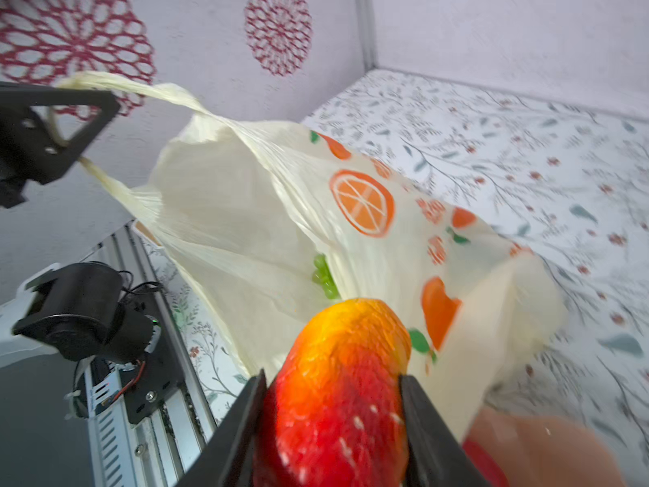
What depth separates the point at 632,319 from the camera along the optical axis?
0.873 ft

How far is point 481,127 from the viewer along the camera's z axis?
1.636ft

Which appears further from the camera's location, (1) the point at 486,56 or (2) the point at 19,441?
(1) the point at 486,56

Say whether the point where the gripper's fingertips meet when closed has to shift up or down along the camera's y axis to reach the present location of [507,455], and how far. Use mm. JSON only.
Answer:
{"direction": "down", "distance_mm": 102}

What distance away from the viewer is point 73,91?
21.8 centimetres

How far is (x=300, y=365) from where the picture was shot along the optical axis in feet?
0.25

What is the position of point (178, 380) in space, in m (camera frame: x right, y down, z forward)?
(-0.185, 0.162, 0.353)

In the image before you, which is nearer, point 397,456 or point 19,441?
point 397,456

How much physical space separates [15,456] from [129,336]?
0.642ft

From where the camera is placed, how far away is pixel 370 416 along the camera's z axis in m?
0.07

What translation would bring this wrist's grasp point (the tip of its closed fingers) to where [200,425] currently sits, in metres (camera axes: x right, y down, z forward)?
(-0.148, 0.149, 0.230)

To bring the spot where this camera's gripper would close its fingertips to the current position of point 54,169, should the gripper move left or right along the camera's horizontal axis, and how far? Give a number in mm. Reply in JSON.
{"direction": "left", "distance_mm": 221}

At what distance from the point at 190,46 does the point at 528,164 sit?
2.090 feet

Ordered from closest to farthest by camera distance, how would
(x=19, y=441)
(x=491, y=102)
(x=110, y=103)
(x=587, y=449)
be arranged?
(x=587, y=449) < (x=110, y=103) < (x=19, y=441) < (x=491, y=102)

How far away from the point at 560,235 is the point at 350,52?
663 mm

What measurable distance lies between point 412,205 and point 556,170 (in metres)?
0.34

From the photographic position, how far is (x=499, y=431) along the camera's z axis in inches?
8.25

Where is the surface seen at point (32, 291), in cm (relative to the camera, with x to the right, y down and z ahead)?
(-32.8, 5.0, 31.6)

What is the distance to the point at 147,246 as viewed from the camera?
54.8 centimetres

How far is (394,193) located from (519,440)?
19.8 cm

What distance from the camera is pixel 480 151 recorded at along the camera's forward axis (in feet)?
1.51

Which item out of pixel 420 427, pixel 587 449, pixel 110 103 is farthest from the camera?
pixel 110 103

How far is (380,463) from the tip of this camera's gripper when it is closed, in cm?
3.6

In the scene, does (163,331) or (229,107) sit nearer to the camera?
(163,331)

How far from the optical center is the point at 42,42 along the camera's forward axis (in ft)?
1.38

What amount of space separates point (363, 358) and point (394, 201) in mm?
149

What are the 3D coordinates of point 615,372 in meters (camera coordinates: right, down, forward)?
(0.269, 0.111, 0.247)
